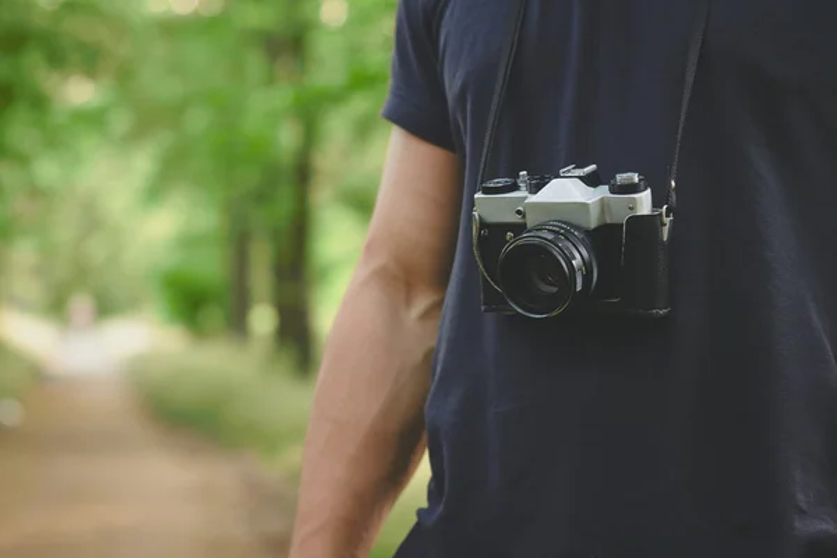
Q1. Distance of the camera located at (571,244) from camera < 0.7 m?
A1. No.

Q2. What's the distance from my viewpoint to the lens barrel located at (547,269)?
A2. Approx. 1.24 m.

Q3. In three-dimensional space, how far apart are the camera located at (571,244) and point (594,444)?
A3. Approx. 0.14 m.

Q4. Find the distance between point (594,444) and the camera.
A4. Approx. 1.24 m.

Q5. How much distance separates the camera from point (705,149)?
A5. Approx. 1.24 m.

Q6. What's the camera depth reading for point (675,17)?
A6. Approx. 1.24 m.

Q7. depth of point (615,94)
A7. Approx. 1.25 m.

